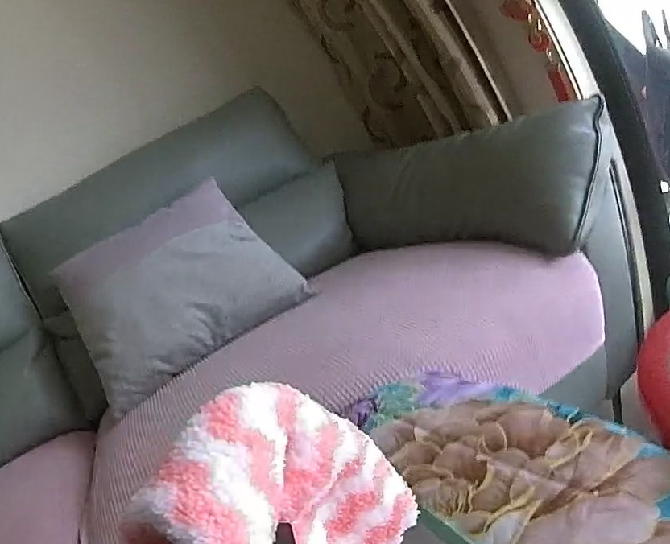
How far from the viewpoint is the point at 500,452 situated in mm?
312

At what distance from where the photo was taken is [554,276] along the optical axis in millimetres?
672

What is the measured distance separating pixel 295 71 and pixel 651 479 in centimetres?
154.1

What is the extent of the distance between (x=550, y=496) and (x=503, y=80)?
3.420 ft

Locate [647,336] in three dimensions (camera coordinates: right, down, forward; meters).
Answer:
(0.290, 0.036, 0.389)

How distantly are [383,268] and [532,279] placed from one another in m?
0.28

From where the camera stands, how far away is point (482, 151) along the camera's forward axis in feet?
2.84

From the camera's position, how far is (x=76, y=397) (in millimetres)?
914

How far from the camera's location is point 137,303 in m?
0.81

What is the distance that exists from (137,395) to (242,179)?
60.6cm

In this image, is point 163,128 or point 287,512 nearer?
point 287,512

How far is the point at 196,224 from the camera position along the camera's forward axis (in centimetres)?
93.9

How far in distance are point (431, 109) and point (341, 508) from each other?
1.21 metres

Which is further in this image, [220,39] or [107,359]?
[220,39]

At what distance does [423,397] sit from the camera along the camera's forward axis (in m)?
0.43

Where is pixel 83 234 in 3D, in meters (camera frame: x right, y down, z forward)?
(-0.555, -0.109, 1.021)

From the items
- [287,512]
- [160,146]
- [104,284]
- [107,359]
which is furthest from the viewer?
[160,146]

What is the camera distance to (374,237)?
109.8 centimetres

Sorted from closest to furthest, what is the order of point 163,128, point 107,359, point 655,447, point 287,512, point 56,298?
point 287,512
point 655,447
point 107,359
point 56,298
point 163,128

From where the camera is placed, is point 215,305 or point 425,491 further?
point 215,305

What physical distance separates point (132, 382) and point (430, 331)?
48.6cm

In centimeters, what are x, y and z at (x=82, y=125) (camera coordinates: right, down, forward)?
(-67.0, -45.3, 123.3)

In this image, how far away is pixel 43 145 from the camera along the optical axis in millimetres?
1183
